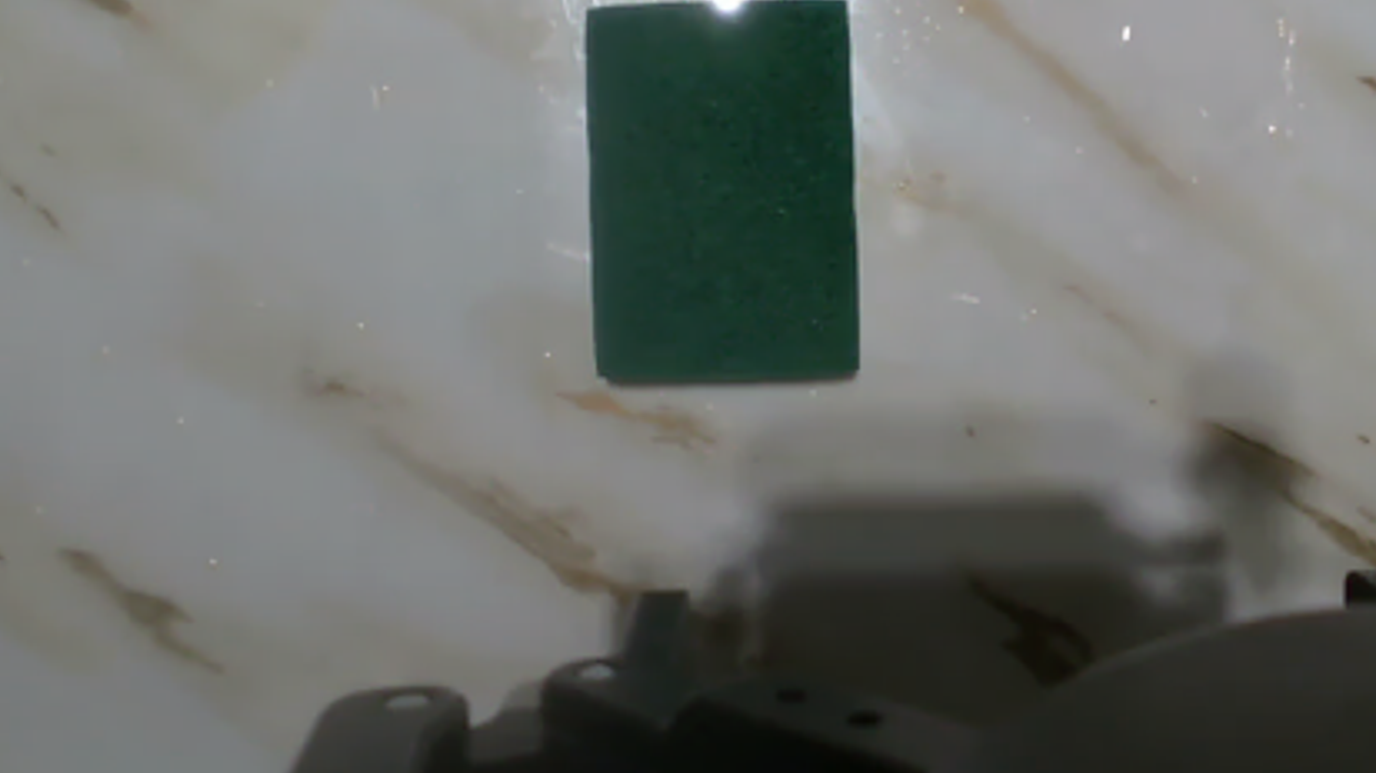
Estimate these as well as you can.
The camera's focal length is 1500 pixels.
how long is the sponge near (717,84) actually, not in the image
9.8 centimetres.
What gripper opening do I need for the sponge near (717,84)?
6.9 centimetres.
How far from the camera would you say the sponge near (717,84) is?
39.6 centimetres.
